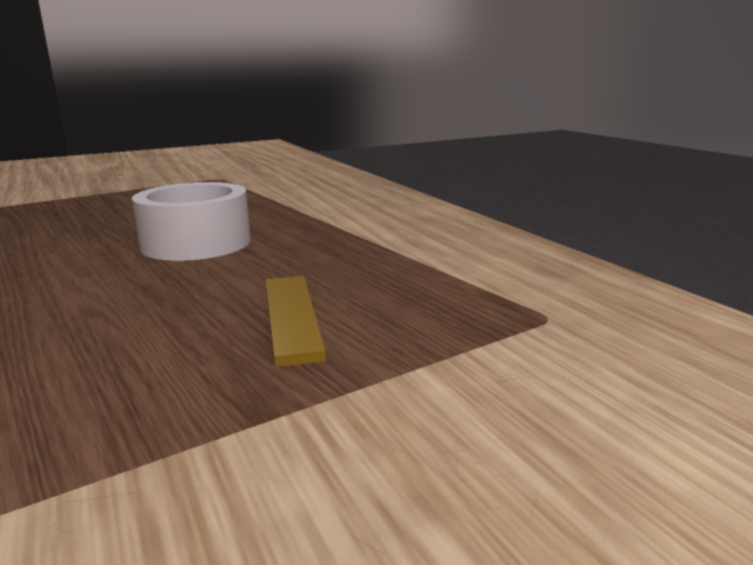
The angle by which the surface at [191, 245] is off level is 90°.
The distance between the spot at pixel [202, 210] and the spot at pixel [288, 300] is 15 cm.
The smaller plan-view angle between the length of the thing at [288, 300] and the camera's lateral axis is 78°.
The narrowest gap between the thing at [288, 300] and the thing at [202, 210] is 10 cm.
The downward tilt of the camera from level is 21°.
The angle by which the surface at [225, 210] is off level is 90°.
